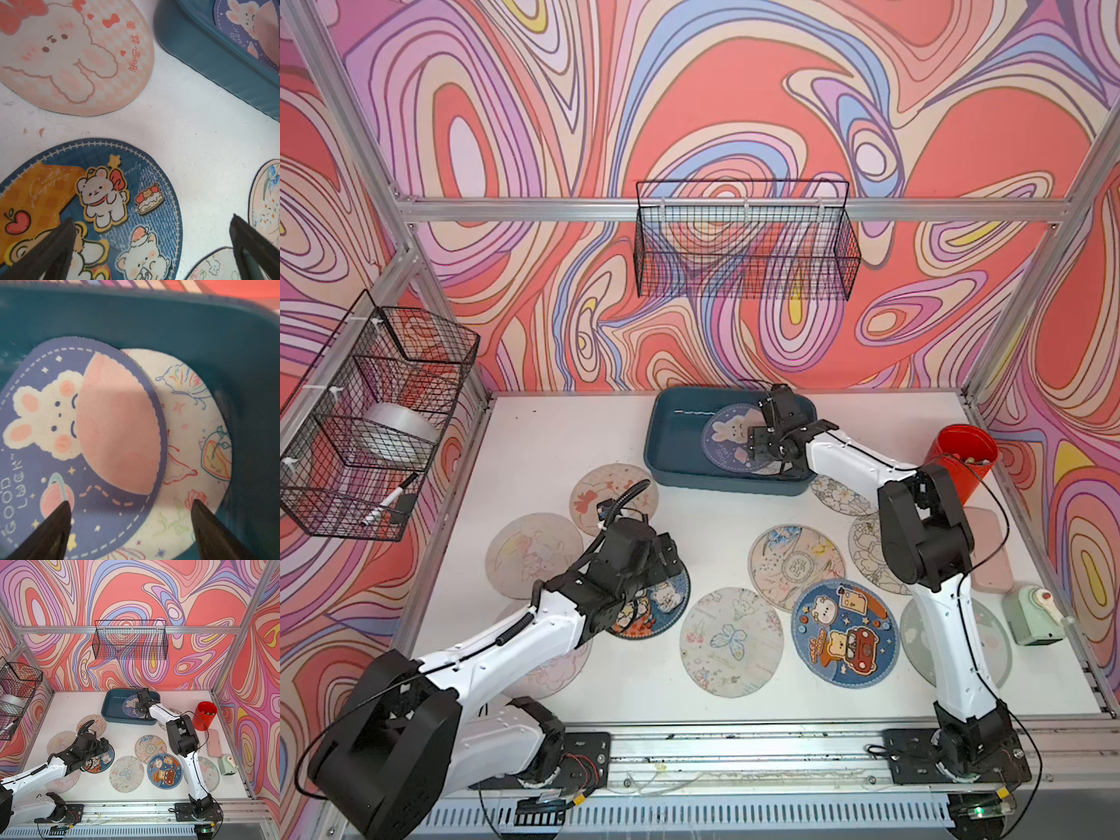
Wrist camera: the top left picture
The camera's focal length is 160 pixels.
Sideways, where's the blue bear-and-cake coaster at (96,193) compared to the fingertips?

0.052 metres left

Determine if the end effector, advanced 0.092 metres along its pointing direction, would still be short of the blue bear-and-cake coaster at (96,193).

no

